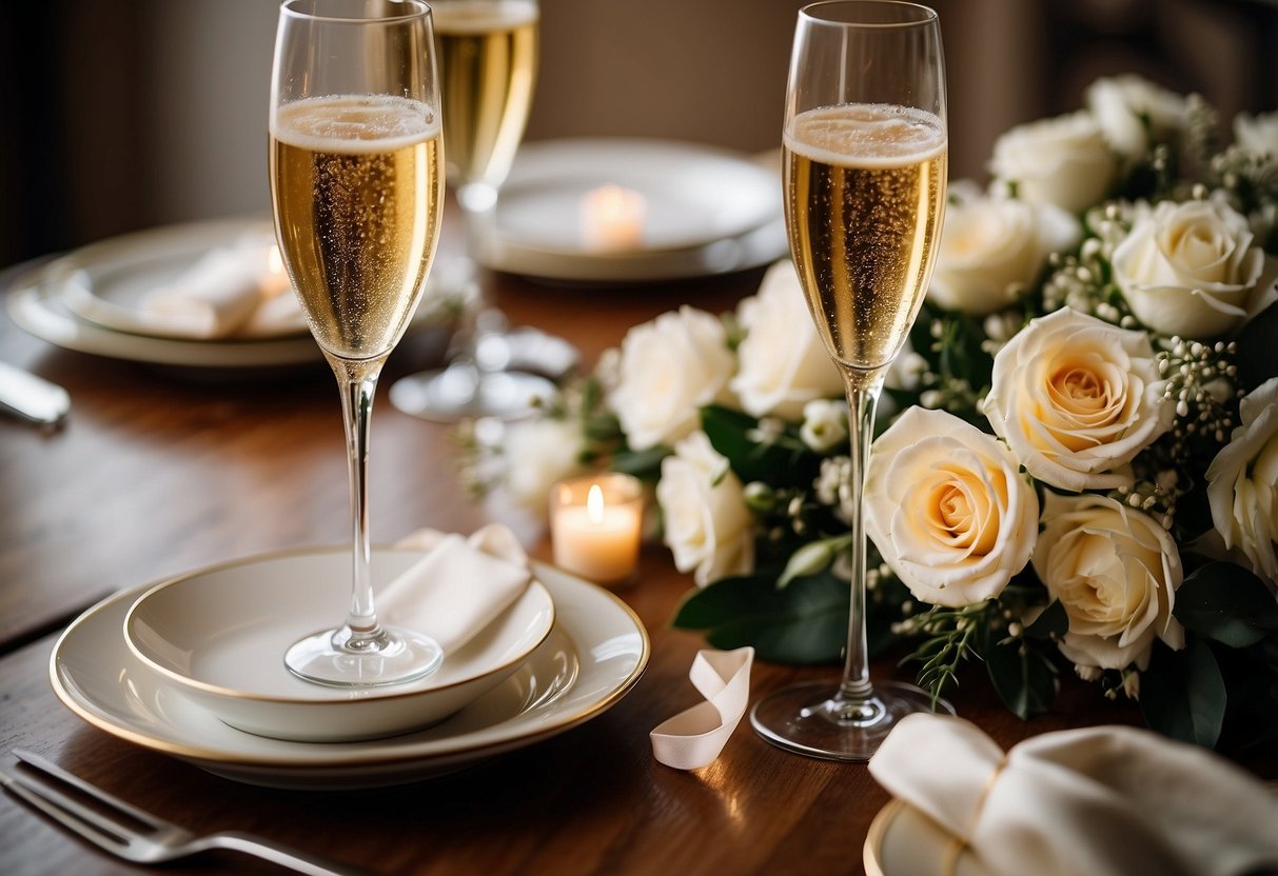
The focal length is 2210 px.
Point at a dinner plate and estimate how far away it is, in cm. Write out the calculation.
Location: (459, 742)
Edges: (76, 712), (637, 676)
Size in pixels = √((637 - 76)² + (712 - 676)²) = 562 px
True size ≈ 24.5 cm
Depth = focal length × true size / size in pixels = 2210 × 24.5 / 562 = 96.3 cm
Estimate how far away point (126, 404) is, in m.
1.390
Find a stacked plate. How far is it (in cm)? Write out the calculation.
Location: (321, 732)
Edges: (50, 671), (637, 676)
Size in pixels = √((637 - 50)² + (676 - 671)²) = 587 px
True size ≈ 25.9 cm
Depth = focal length × true size / size in pixels = 2210 × 25.9 / 587 = 97.5 cm
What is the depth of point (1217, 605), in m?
0.963
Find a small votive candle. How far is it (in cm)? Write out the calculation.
Location: (597, 526)
Edges: (594, 475), (602, 583)
Size in pixels = √((602 - 594)² + (583 - 475)²) = 108 px
True size ≈ 5.7 cm
Depth = focal length × true size / size in pixels = 2210 × 5.7 / 108 = 116.6 cm
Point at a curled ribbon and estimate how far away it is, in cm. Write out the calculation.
Location: (708, 715)
Edges: (672, 767), (746, 646)
Size in pixels = √((746 - 672)² + (767 - 646)²) = 142 px
True size ≈ 6.2 cm
Depth = focal length × true size / size in pixels = 2210 × 6.2 / 142 = 96.5 cm
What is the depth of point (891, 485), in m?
0.983
